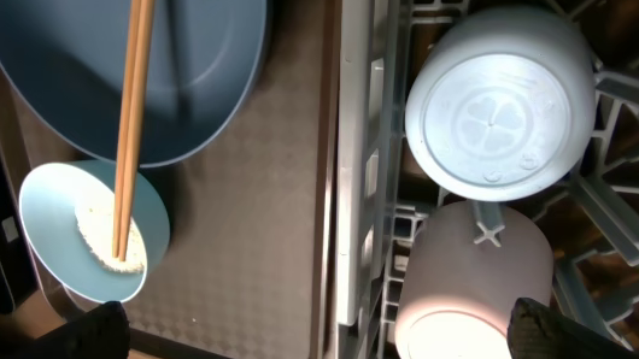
How far apart are point (x=472, y=263) and point (x=144, y=19) in real space, point to point? Roughly is fine.
=> 0.22 m
How far apart are point (x=294, y=293) and point (x=277, y=7) in real space, point to point? Roughly is fine.
=> 0.20 m
How far apart are point (x=100, y=227) and point (x=402, y=259) in real space, point to point? Roughly is fine.
=> 0.25 m
If I'm looking through this camera, how far away is point (x=402, y=259)? Roughly is fine.
=> 0.26 m
